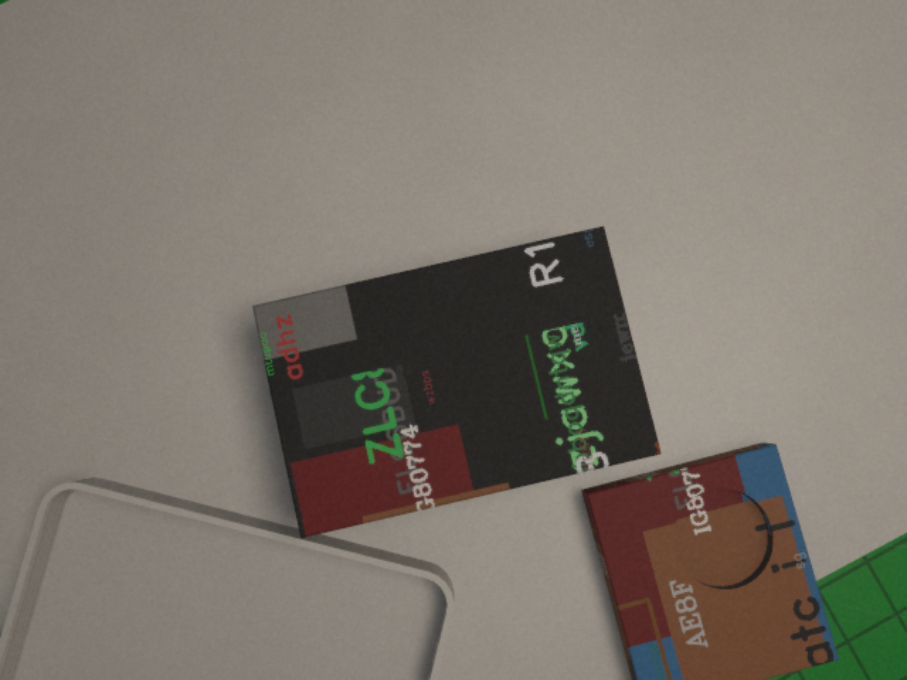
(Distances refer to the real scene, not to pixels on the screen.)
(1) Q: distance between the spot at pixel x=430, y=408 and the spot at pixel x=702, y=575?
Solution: 118 millimetres.
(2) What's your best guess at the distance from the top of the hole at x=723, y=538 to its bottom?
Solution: 5 millimetres.
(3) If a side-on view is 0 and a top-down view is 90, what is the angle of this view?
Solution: 85 degrees.
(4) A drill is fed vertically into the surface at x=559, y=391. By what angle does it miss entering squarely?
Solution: 0 degrees.
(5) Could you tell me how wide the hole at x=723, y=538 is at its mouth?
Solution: 35 millimetres.
